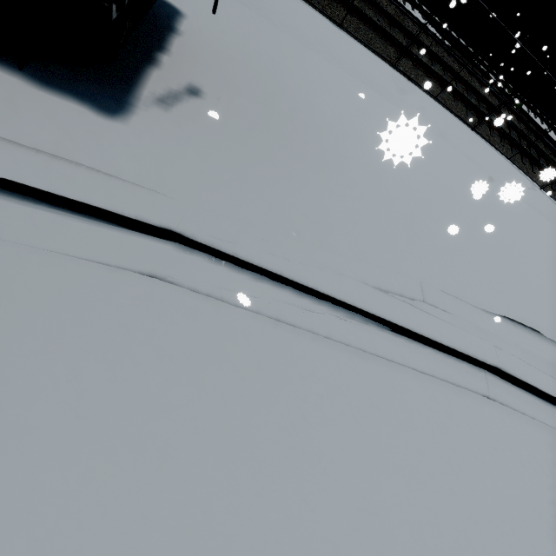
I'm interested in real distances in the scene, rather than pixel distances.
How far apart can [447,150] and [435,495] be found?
739 cm

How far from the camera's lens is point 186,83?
351 cm

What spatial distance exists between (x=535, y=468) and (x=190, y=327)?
16.8 ft

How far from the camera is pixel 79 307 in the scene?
2207 millimetres

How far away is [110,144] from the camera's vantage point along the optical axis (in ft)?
8.68

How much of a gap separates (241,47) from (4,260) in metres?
4.58

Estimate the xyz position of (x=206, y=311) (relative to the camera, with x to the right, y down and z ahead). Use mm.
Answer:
(-687, 321, 2666)

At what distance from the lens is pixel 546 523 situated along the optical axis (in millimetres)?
3561

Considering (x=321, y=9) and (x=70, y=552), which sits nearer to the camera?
(x=70, y=552)

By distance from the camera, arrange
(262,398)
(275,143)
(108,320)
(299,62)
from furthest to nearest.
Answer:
(299,62)
(275,143)
(262,398)
(108,320)

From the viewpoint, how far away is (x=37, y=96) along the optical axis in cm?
251

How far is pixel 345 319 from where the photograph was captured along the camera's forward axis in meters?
3.35

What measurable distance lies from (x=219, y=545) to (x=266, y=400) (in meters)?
1.02

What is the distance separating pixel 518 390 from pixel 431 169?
14.7 feet

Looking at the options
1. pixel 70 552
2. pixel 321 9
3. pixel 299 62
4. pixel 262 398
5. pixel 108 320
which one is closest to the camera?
pixel 70 552

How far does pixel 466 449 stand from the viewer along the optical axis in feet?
11.3

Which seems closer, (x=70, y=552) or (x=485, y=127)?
(x=70, y=552)

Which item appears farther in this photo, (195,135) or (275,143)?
(275,143)

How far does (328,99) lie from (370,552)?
250 inches

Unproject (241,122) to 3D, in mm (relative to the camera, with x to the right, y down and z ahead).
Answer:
(-481, -2078, 3705)

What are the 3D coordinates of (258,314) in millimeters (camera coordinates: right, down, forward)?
(-205, 387, 2914)

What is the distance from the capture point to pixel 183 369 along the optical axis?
2.36 meters

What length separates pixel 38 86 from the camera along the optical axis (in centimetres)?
256
